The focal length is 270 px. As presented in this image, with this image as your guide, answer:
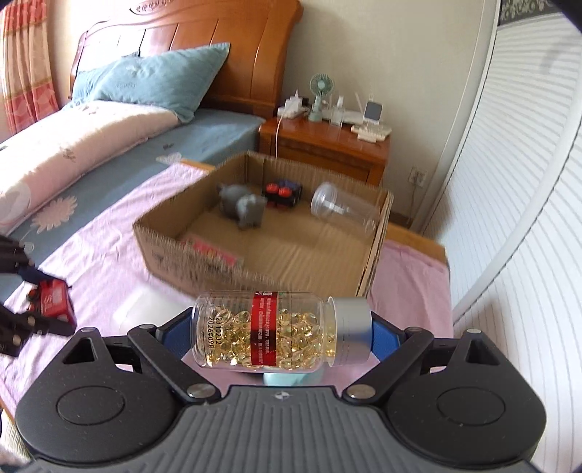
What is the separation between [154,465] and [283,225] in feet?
1.183

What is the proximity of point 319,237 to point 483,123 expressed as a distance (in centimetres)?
90.7

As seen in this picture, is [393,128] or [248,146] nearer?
[248,146]

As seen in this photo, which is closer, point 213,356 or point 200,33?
point 213,356

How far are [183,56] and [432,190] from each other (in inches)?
51.30

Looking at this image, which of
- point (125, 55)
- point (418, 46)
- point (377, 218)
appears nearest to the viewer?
point (377, 218)

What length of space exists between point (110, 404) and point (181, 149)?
2.785 ft

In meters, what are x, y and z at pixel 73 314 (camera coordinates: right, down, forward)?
(-0.186, 0.058, 0.184)

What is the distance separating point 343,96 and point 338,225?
963mm

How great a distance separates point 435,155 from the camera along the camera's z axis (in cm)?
107.6

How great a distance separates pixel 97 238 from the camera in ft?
1.135

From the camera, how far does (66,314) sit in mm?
169

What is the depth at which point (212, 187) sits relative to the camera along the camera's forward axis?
0.380 meters

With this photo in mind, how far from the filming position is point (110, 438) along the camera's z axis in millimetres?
35

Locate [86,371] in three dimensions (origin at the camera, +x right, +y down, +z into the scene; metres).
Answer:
(-0.053, 0.033, 0.053)

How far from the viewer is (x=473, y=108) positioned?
32.25 inches

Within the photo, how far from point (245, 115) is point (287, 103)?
0.185 m

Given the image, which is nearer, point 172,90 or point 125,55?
point 172,90

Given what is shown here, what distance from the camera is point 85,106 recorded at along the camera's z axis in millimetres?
829

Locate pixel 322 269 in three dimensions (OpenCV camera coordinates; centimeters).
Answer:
(4.9, 2.4, 32.5)

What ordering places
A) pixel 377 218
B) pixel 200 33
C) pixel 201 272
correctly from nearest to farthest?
1. pixel 201 272
2. pixel 377 218
3. pixel 200 33

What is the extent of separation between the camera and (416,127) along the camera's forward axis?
1037mm

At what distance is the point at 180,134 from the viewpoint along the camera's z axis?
2.802 feet
